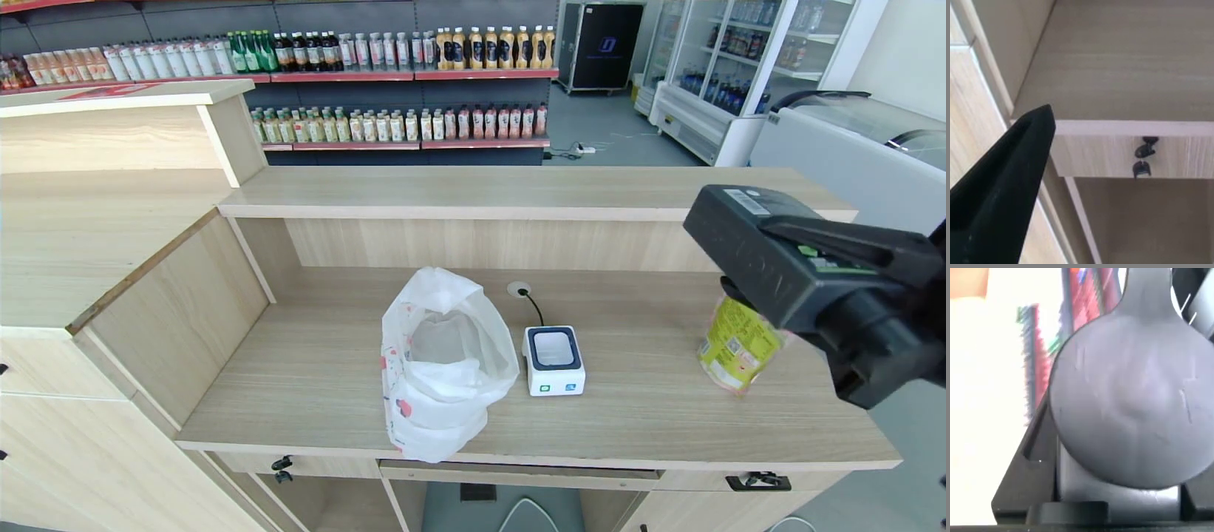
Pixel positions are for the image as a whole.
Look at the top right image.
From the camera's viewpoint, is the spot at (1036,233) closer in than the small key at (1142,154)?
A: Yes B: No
B

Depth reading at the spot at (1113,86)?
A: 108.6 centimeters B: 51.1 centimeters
B

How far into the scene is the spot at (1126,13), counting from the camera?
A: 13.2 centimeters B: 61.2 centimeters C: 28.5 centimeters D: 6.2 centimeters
B

